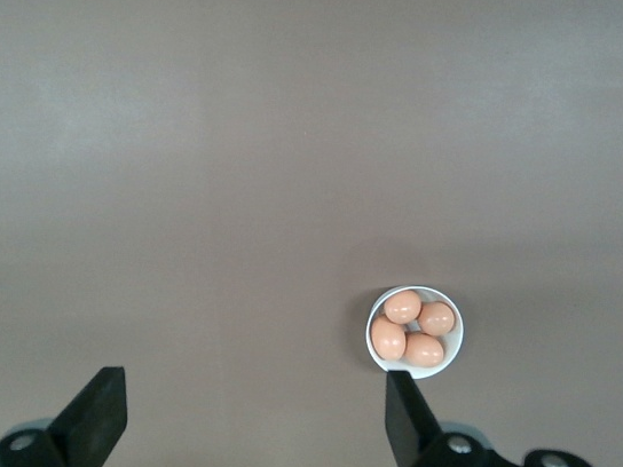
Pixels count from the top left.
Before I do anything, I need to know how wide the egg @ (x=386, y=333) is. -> 4.1 centimeters.
